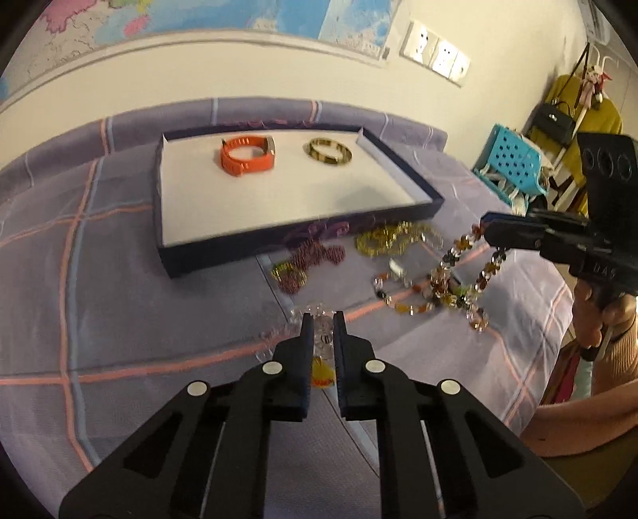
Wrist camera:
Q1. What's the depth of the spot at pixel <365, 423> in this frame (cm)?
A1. ~12.3 cm.

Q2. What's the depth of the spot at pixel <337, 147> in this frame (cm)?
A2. ~33.1 cm.

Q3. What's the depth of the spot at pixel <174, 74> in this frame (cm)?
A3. ~22.3 cm.

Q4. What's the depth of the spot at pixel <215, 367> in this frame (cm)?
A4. ~12.3 cm.

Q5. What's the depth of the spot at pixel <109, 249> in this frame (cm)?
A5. ~14.4 cm.

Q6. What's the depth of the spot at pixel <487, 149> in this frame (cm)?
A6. ~72.6 cm.

